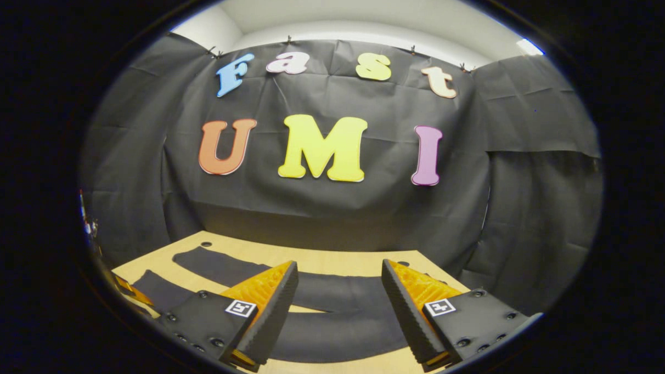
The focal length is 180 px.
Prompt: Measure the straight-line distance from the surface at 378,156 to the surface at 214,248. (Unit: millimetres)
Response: About 862 millimetres

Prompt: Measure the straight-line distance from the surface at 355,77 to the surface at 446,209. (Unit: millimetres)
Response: About 914 millimetres

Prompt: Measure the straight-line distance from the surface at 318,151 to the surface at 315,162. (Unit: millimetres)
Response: About 57 millimetres

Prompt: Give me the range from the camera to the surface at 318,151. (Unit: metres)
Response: About 0.722 metres

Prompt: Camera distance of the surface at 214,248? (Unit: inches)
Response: About 23.7 inches

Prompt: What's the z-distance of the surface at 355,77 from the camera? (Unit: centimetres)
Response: About 74.0 centimetres

